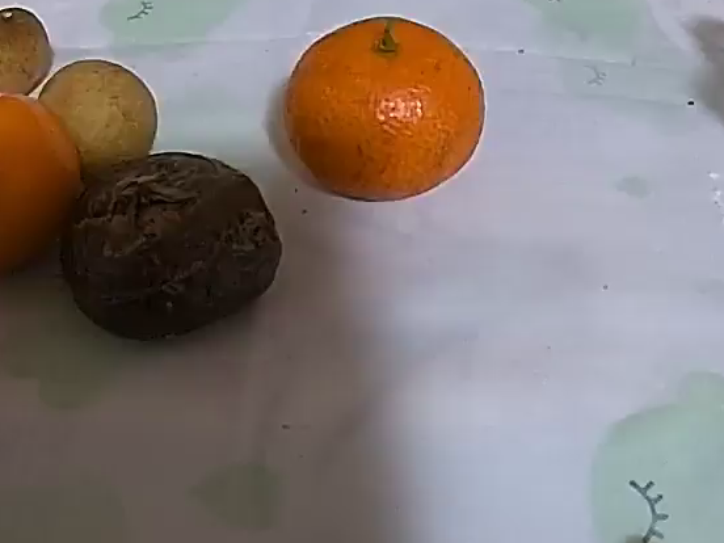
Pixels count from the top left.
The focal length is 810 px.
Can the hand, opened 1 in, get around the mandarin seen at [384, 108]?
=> No
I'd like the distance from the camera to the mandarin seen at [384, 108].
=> 143 mm
